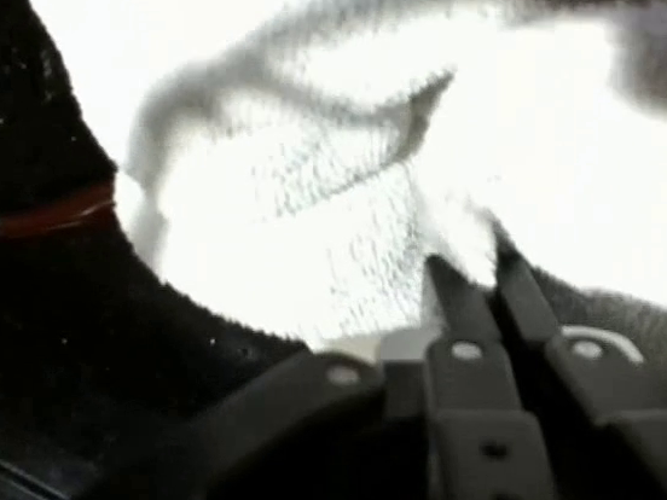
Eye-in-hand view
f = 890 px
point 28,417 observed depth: 19 inches.
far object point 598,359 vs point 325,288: Point 325,288.
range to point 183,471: 4 inches.
